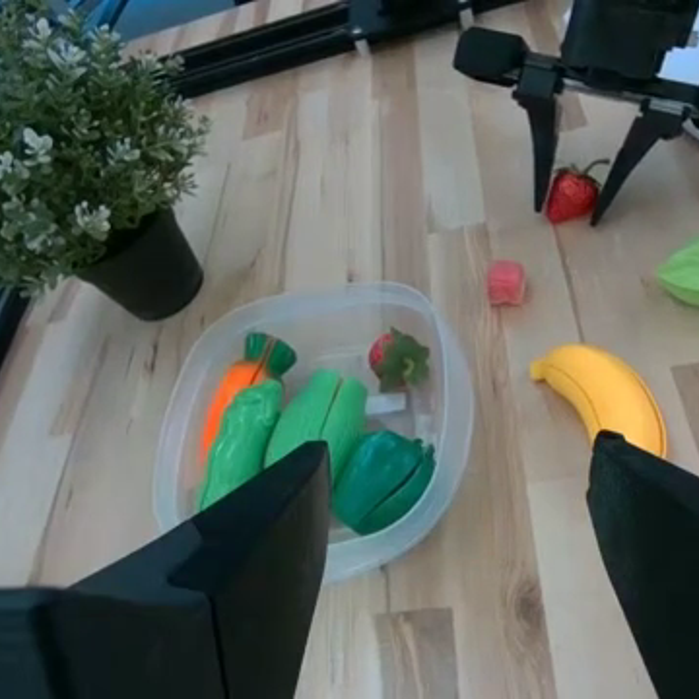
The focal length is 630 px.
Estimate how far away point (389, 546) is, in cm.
28.4
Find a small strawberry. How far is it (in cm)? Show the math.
Position in the image: (397, 352)
Opposite edges: (372, 371), (424, 345)
Apparent size = √((424 − 372)² + (371 − 345)²) = 58 px
Physical size ≈ 3.4 cm
Distance from the camera = focal length × physical size ÷ apparent size = 630 × 3.4 ÷ 58 = 36.9 cm
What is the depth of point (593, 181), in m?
0.42
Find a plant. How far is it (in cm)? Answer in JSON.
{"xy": [43, 127], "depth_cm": 34.4}
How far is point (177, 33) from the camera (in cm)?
79.3
